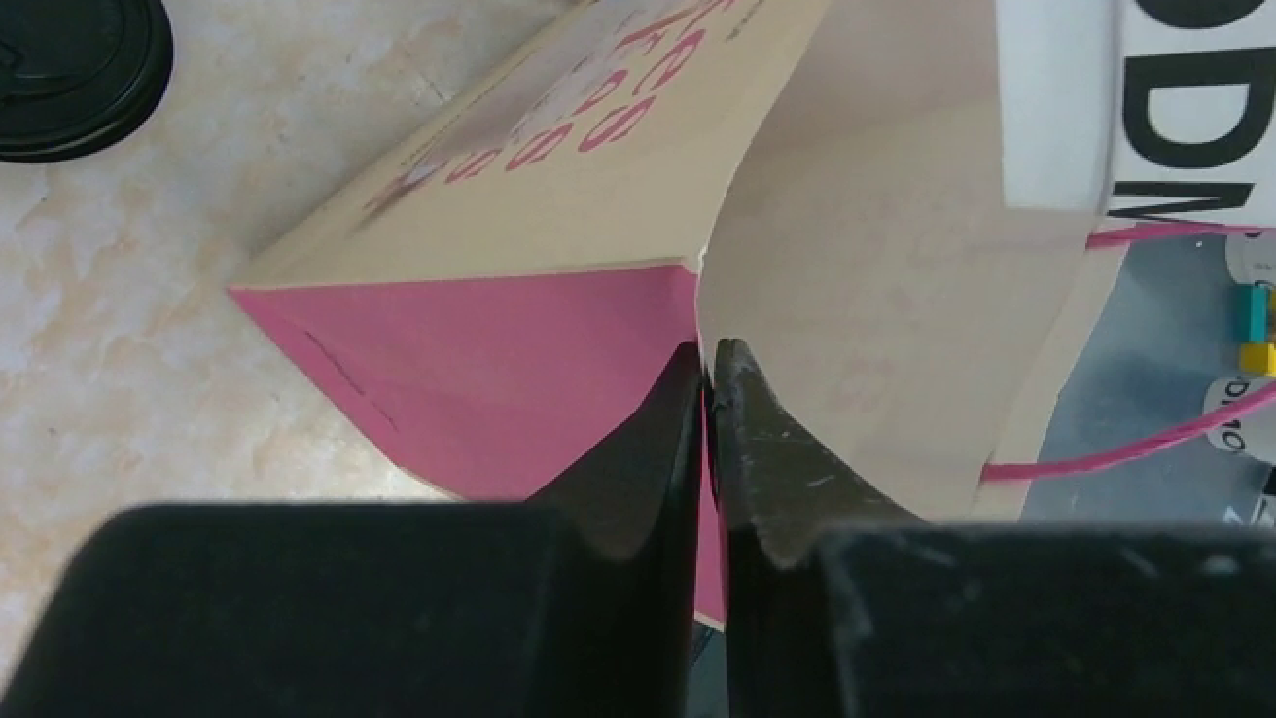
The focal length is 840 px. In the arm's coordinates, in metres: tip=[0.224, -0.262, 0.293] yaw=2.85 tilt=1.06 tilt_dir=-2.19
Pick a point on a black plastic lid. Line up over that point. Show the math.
Black plastic lid: pixel (24, 51)
Where the gripper would land: (410, 347)
Gap right in the image: about -0.142 m
Gap up in the image: about 0.100 m
Image right, in the arm's axes = (cos(yaw), sin(yaw)) = (cos(2.85), sin(2.85)) = (-0.958, 0.287)
Image up, in the arm's axes = (-sin(yaw), cos(yaw)) = (-0.287, -0.958)
Move = gap right * image right + gap up * image up = -0.142 * (-0.958, 0.287) + 0.100 * (-0.287, -0.958) = (0.107, -0.137) m
Goal = tip + move = (0.224, -0.262) + (0.107, -0.137) = (0.331, -0.399) m
Length of the move = sqrt(0.107^2 + (-0.137)^2) = 0.174 m
Lined up already (within 0.02 m)? 0.174 >= 0.02, so no
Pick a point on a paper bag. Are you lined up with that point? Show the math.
Paper bag: pixel (642, 232)
Where the gripper would land: (410, 347)
Gap right in the image: about -0.019 m, after correcting for the viewing angle (in raw pixels, the point is right of the landing spot)
Gap up in the image: about 0.020 m
Image right, in the arm's axes = (cos(yaw), sin(yaw)) = (cos(2.85), sin(2.85)) = (-0.958, 0.287)
Image up, in the arm's axes = (-sin(yaw), cos(yaw)) = (-0.287, -0.958)
Move = gap right * image right + gap up * image up = -0.019 * (-0.958, 0.287) + 0.020 * (-0.287, -0.958) = (0.012, -0.025) m
Goal = tip + move = (0.224, -0.262) + (0.012, -0.025) = (0.236, -0.287) m
Length of the move = sqrt(0.012^2 + (-0.025)^2) = 0.028 m
Lined up (within 0.02 m)? 0.028 >= 0.02, so no
